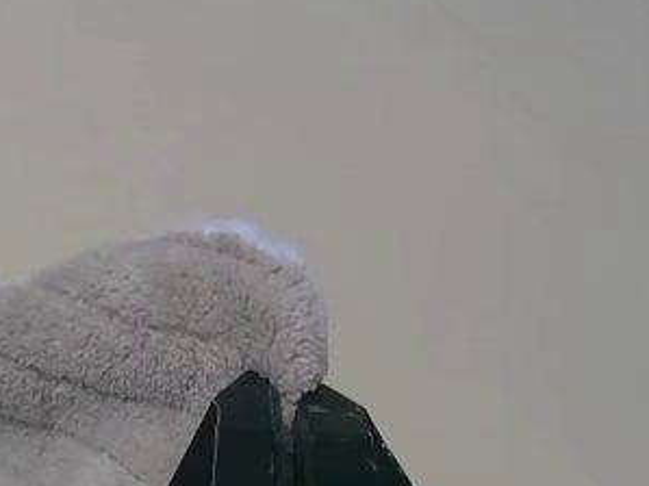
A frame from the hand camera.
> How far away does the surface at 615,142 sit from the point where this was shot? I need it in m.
About 0.445 m.
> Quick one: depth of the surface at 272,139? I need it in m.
I'd estimate 0.371 m.
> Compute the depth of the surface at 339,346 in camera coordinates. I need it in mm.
Estimated at 296 mm.
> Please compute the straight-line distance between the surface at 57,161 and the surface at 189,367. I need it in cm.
Just about 20.6 cm.
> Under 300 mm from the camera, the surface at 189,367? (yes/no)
Yes.
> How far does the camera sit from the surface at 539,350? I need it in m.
About 0.323 m.
